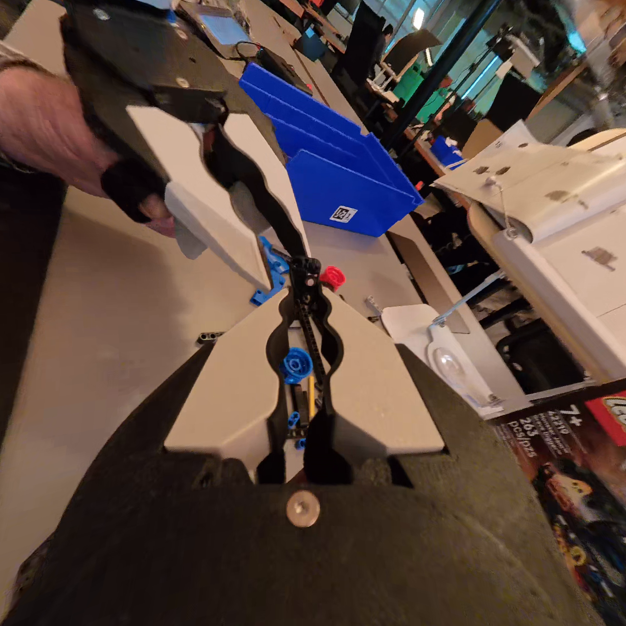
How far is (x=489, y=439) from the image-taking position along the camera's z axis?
0.07 meters

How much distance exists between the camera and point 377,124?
2470 millimetres

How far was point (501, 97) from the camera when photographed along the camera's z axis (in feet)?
5.49

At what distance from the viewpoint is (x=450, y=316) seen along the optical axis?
1.779 ft

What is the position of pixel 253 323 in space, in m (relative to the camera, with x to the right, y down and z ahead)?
(-0.022, 0.004, 0.103)

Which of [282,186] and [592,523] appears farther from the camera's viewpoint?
[592,523]

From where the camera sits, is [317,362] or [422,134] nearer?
[317,362]

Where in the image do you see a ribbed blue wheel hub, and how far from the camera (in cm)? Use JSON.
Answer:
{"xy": [296, 364], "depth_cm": 26.5}

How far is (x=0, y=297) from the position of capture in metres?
0.16

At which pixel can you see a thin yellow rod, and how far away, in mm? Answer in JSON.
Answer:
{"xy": [311, 397], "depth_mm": 262}

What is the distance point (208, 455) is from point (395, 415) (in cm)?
4.6

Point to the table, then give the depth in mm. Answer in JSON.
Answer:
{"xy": [117, 307], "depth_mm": 216}

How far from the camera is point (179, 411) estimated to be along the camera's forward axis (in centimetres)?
7.0

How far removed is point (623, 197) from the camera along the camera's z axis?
0.30m

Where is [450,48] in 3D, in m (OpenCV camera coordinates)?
(0.399, -0.773, 0.835)

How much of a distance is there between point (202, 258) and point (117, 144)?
17.3 cm

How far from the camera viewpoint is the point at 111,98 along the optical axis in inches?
4.81

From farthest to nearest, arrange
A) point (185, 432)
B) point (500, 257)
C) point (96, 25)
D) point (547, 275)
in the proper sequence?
point (500, 257) > point (547, 275) > point (96, 25) > point (185, 432)

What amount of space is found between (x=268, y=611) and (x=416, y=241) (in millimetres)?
724

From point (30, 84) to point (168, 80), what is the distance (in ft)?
0.25
